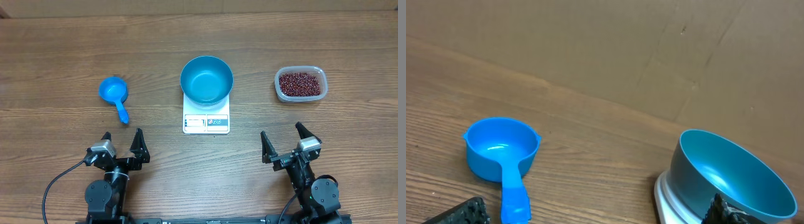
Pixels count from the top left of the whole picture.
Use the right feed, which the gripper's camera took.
Vertically, in the tool's frame, how far is it from the tool tip's line to the white scale at (681, 221)? Give it in centimeters. A rough figure will do. Count down as positive.

+18

Approach-axis distance from fingertips to the empty teal-blue bowl at (732, 175), please. Give it in centimeters. A rough figure will do.

25

The white scale at (681, 221) — how far ahead of the fingertips along the approach axis? Give it in centimeters. A rough figure will do.

16

Is the empty teal-blue bowl at (732, 175) left or right of the gripper, and by how much? Give it in centimeters. A rough figure will do. Use signs: + is right.

+22

What's the horizontal offset of the white scale at (681, 221) from the tool tip in this view? Give it in centimeters. A rough figure will do. Use signs: + is right.

+11

